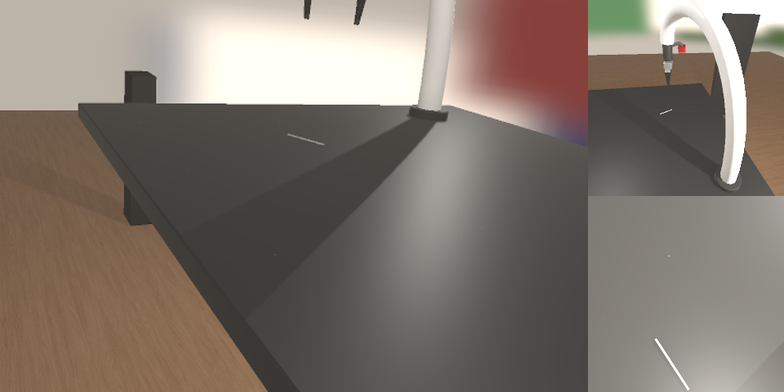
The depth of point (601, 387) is 352 mm.
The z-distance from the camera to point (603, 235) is 359 mm.
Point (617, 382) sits 351 mm from the camera.
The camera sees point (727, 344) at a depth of 346 mm.
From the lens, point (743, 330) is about 345 mm away.
